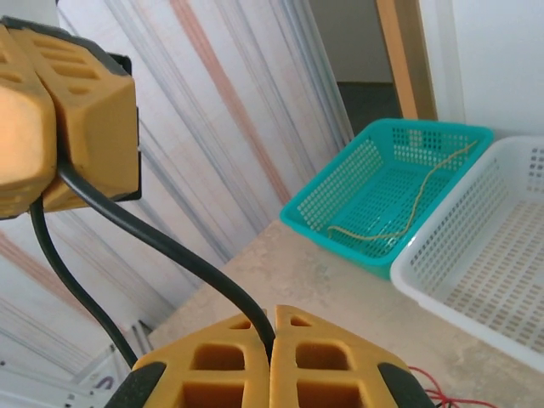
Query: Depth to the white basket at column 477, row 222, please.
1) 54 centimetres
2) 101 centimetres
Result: 1
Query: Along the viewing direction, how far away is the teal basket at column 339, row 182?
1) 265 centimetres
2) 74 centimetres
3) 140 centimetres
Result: 2
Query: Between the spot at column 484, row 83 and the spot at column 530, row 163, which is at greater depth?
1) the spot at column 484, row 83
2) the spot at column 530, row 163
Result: 1
